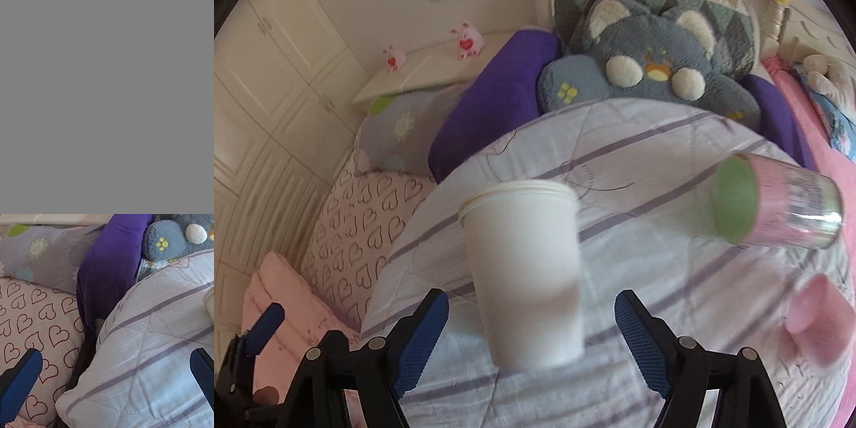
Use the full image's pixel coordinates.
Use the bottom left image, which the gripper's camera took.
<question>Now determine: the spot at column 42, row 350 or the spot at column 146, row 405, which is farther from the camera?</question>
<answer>The spot at column 42, row 350.</answer>
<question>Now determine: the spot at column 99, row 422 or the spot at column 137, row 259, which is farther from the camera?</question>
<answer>The spot at column 137, row 259.</answer>
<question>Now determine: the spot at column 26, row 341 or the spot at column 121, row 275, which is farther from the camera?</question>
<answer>The spot at column 26, row 341.</answer>
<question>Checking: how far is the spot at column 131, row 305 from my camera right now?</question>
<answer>239 millimeters.</answer>
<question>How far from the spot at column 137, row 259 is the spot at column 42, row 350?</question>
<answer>493 millimeters.</answer>
